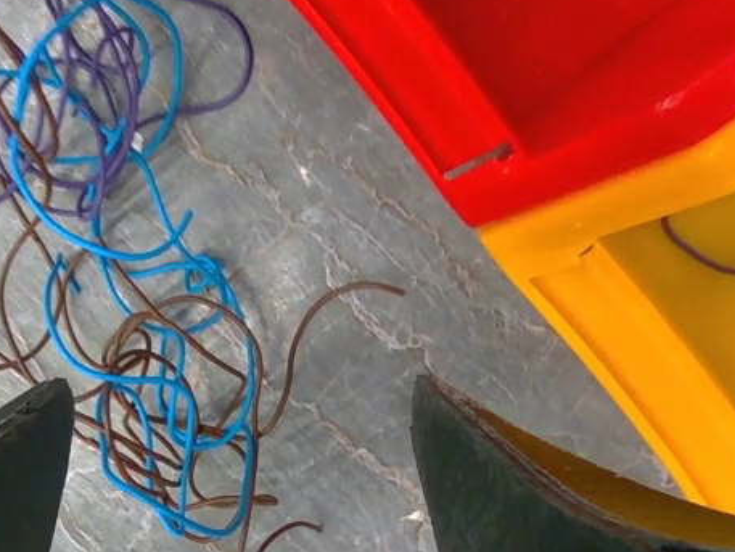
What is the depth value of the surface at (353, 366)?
0.231 m
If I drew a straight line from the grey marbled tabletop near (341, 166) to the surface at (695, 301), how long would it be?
0.110 m
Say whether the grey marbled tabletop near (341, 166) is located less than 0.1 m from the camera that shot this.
Nope
